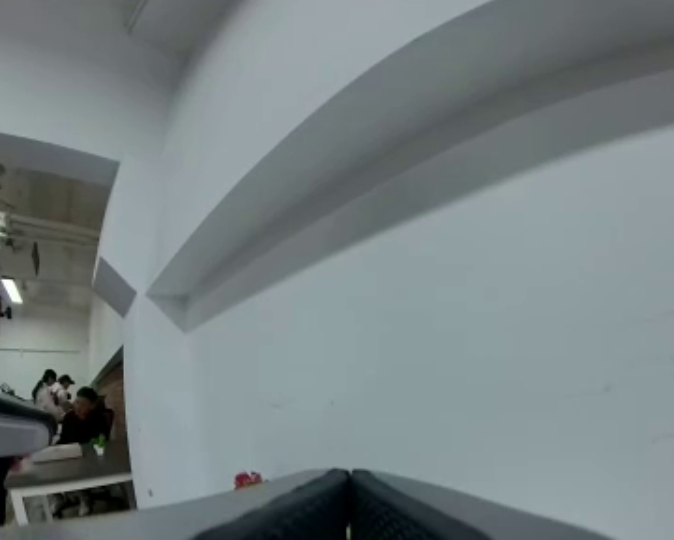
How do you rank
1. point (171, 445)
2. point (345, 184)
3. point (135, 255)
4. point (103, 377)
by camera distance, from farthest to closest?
point (103, 377) → point (135, 255) → point (171, 445) → point (345, 184)

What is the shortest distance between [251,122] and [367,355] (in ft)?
1.79

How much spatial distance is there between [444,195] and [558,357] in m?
0.29

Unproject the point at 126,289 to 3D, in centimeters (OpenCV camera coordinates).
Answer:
(-85.2, 4.7, 100.5)

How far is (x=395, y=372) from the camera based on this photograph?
424mm

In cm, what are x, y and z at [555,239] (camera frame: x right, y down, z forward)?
(28.5, -5.2, 32.0)

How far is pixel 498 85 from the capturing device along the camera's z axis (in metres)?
0.40

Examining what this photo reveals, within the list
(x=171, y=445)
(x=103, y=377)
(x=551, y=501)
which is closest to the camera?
(x=551, y=501)

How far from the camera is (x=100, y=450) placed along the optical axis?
1255 mm

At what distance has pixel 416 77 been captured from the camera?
39.4cm

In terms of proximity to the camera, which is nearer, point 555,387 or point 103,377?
point 555,387

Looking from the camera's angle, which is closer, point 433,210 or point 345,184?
point 433,210

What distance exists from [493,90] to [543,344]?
409 mm

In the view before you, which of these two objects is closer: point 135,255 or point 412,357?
point 412,357

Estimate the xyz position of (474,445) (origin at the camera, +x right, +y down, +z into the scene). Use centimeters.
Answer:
(19.1, 23.5, 31.3)

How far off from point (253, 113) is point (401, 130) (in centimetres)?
33.3

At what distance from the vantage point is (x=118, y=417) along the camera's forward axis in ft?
7.20

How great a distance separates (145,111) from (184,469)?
1760mm

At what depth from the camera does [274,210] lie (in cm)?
68.3

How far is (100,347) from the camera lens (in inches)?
106.14

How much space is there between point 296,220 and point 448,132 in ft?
1.26

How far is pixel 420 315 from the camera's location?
1.386 feet

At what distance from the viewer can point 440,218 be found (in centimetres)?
44.1
